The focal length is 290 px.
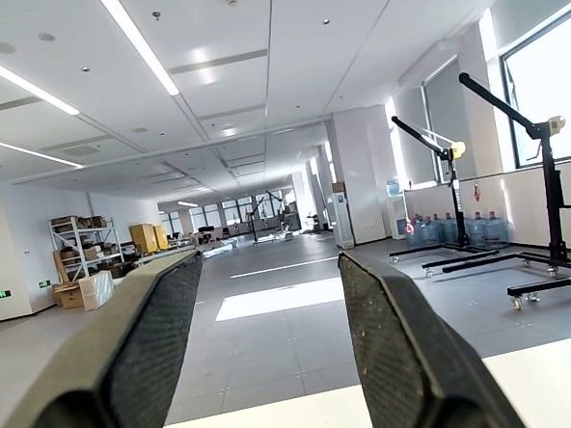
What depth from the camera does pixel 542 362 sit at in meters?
0.404

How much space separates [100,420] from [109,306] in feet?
0.075

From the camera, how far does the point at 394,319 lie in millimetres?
62

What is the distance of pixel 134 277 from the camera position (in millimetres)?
69

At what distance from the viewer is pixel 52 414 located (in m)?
0.054

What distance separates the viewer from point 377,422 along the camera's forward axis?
7.0 cm

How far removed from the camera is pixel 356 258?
0.086 meters

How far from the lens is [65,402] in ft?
0.173

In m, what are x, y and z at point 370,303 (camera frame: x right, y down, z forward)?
(0.021, 0.022, 0.072)

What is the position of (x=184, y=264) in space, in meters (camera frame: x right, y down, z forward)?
(-0.029, 0.015, 0.082)

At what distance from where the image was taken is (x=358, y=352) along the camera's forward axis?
81mm

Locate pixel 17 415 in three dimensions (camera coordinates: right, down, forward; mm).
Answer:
(-57, 43, 57)

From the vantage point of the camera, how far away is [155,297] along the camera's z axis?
66 mm
